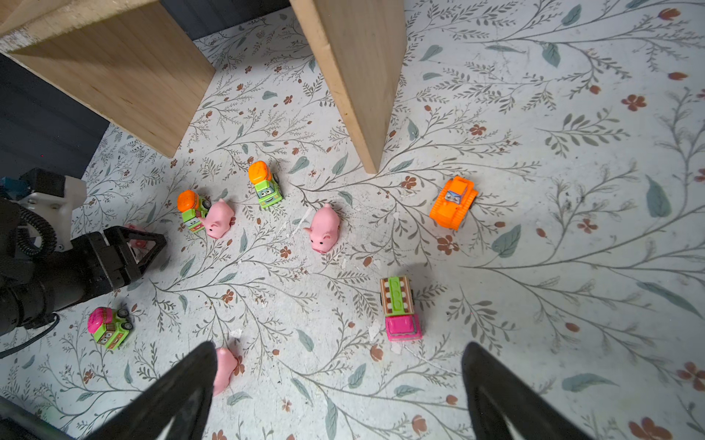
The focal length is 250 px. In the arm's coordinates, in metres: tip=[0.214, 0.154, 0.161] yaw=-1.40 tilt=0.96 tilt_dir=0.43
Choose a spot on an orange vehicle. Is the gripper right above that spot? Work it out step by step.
Orange vehicle: at (451, 206)
Spot straight below the gripper: (395, 346)
Gap right in the image ≈ 0.066 m
Gap up in the image ≈ 0.107 m
Image right, in the arm's axes = (cos(yaw), sin(yaw)) = (cos(-1.40), sin(-1.40)) = (0.170, -0.985)
Image up, in the arm's axes = (-sin(yaw), cos(yaw)) = (0.985, 0.170)
Move = gap right × image right + gap up × image up = 0.066 × (0.170, -0.985) + 0.107 × (0.985, 0.170) = (0.117, -0.047) m
Target = tip + move = (0.214, 0.154) + (0.117, -0.047) = (0.331, 0.107) m
Distance to move = √(0.117² + (-0.047)²) = 0.126 m
Lined up (within 0.02 m)? 0.126 ≥ 0.02, so no
